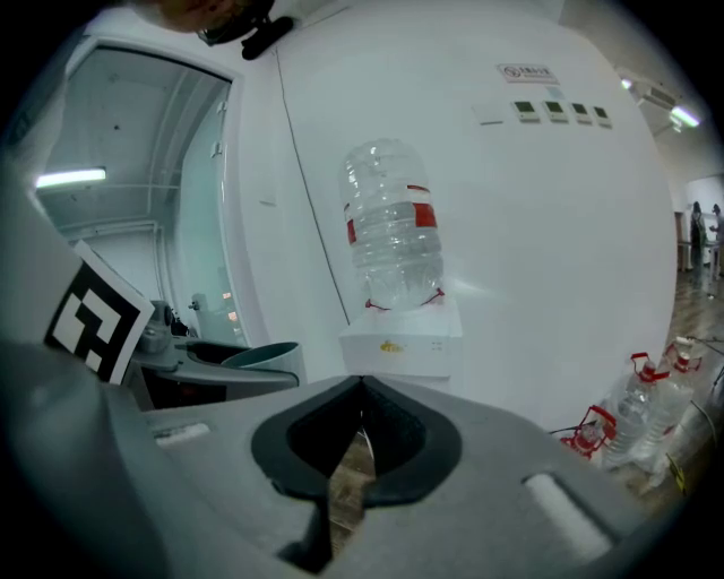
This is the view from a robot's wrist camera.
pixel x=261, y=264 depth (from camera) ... 721 millimeters
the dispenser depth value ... 355 millimeters
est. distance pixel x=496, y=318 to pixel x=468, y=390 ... 333 millimeters
